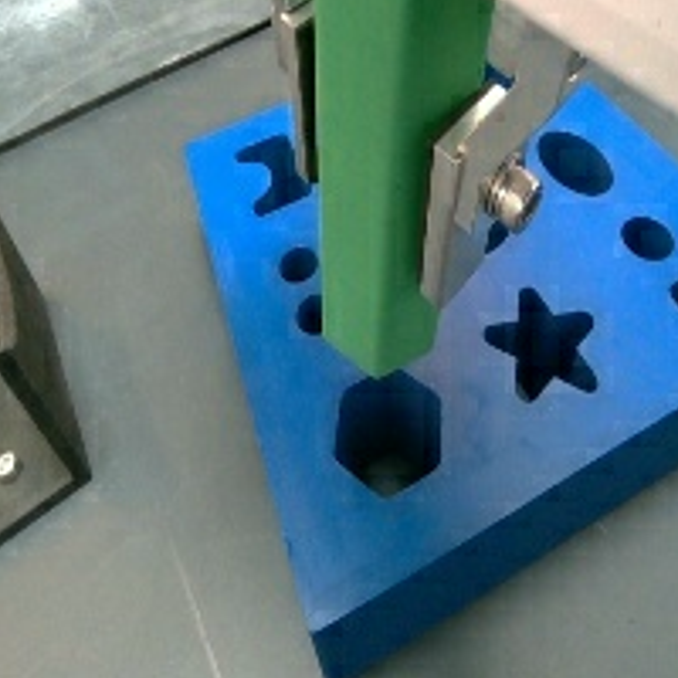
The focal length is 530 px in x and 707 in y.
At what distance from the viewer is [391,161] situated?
0.379ft

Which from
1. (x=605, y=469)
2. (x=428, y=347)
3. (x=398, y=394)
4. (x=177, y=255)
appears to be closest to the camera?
(x=428, y=347)

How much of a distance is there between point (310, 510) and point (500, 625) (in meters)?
0.086

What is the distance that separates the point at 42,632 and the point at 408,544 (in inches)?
6.34

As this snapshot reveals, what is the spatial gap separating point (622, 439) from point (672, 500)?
6.2 centimetres

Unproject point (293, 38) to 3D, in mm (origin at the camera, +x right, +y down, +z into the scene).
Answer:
(-10, -51, 119)

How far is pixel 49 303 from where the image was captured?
32.8cm

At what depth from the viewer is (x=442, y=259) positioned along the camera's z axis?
0.127 m

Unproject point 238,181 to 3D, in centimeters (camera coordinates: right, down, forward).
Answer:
(-5.4, -6.4, 28.6)

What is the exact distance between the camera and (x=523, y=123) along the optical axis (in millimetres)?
100

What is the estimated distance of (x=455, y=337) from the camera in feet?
0.715

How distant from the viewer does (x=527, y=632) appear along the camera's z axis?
0.205 meters

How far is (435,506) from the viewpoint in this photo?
7.20 inches

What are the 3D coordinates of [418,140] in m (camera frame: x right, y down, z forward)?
(0.018, -0.033, 0.115)

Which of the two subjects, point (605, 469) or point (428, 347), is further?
point (605, 469)

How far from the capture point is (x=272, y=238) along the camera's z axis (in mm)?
260

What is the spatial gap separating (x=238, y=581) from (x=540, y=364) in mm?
151

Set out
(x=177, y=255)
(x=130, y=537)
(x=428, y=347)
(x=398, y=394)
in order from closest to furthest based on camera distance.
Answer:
(x=428, y=347)
(x=398, y=394)
(x=130, y=537)
(x=177, y=255)

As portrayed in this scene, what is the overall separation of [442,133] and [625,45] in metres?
0.054

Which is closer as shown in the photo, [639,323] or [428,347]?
[428,347]

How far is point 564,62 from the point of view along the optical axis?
0.087 meters

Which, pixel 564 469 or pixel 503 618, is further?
pixel 503 618

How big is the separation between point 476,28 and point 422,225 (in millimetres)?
38
